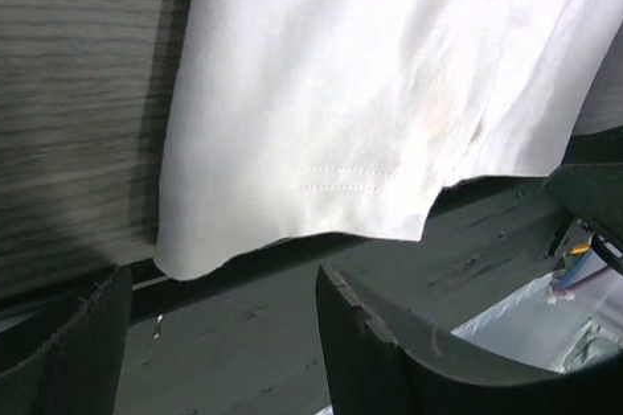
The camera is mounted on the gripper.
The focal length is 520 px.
How far to the side of the end effector does the white cloth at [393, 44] lie? Reply in plain English.
=> 45 mm to the right, more or less.
What depth would a depth sensor at the camera report for the white cloth? Reply in plain English.
=> I'd estimate 137 mm.
